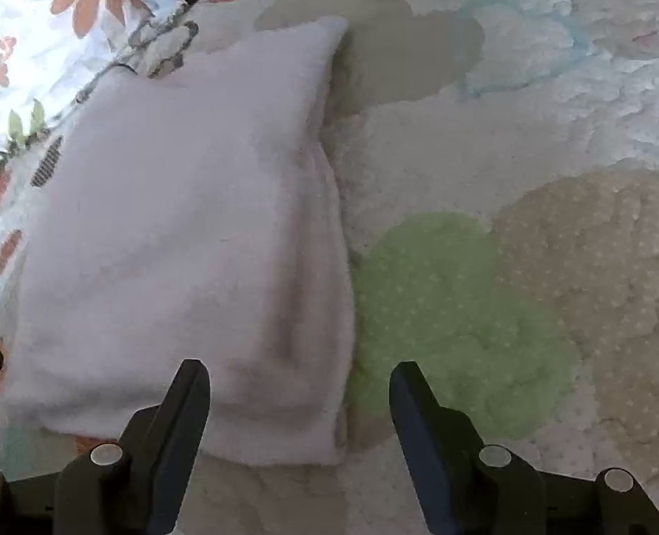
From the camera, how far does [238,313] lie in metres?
0.157

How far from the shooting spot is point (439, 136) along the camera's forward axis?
19.9cm

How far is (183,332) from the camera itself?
6.43 inches

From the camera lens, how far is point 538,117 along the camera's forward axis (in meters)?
0.179

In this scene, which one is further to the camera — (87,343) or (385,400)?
(87,343)

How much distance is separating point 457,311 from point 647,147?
0.111 meters

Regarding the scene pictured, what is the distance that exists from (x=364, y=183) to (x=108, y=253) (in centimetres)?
13.0

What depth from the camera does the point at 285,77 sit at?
217 mm

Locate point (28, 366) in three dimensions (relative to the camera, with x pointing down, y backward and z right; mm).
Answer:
(57, -196, -165)

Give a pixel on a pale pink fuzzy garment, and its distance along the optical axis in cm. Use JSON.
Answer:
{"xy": [192, 222], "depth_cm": 18.4}

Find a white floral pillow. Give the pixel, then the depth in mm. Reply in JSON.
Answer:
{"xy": [28, 1], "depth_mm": 371}

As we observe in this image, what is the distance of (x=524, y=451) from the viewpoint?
4.71 inches

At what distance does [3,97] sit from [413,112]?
1.870 ft

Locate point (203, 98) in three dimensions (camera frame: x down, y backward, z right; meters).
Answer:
(-0.097, -0.230, -0.071)

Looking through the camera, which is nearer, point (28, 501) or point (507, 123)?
point (28, 501)

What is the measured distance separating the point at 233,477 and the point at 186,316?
6.7 cm

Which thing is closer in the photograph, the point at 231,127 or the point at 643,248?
the point at 643,248

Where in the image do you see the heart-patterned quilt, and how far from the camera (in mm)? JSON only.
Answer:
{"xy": [626, 265], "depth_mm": 131}

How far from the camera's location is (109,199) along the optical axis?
216 mm

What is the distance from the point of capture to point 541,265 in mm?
148
